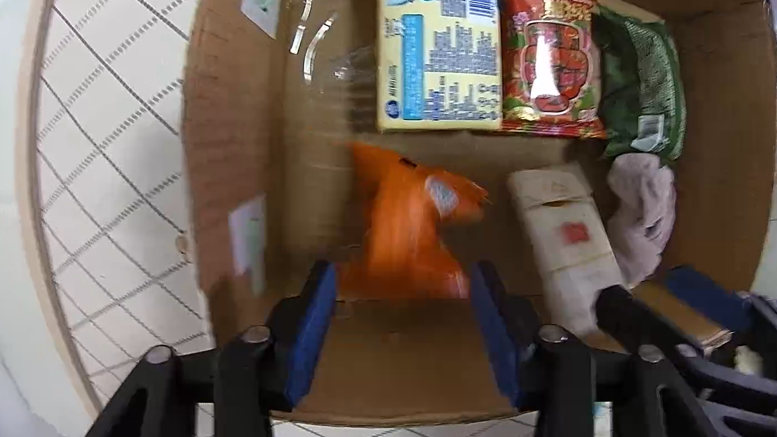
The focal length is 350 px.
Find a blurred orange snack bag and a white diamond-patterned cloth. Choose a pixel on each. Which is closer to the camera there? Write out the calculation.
Blurred orange snack bag: pixel (405, 228), depth ≈ 15.6 cm
White diamond-patterned cloth: pixel (107, 132), depth ≈ 19.1 cm
Compare the depths: 15.6 < 19.1
Answer: blurred orange snack bag
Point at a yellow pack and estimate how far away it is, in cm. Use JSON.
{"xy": [438, 42], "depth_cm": 15.4}
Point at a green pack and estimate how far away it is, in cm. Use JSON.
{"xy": [646, 87], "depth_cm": 18.5}
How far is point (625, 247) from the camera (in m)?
0.192
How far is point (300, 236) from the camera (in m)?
0.208
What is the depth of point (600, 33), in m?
0.203
